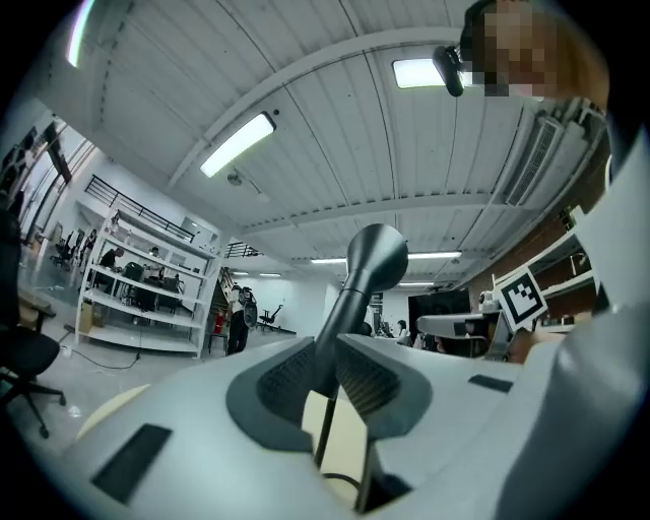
is point column 203, row 170 nearer to camera compared to point column 411, row 323
Answer in JSON. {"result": true}
Which one is farther, camera-wise: point column 205, row 346 or point column 185, row 225? Answer in JSON. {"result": "point column 185, row 225"}
Need depth of point column 265, row 215 from the camera. I need it in m. Answer in JSON. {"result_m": 3.01}
Find the distance between point column 203, row 170 and point column 185, row 225. I need it in m. Answer in JSON. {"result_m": 7.17}
Determine the distance from point column 205, row 346 to point column 265, row 215. I need it in m. Answer in JSON. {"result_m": 3.06}
How much distance separates the camera from point column 204, row 231 (m)? Answer in JSON. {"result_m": 6.65}
